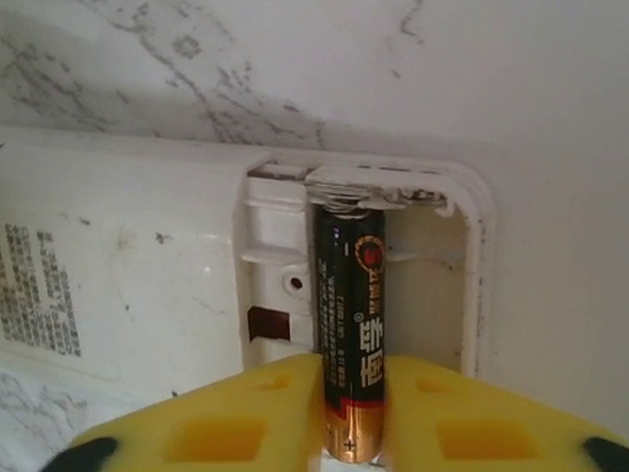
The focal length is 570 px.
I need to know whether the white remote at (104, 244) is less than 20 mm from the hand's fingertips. no
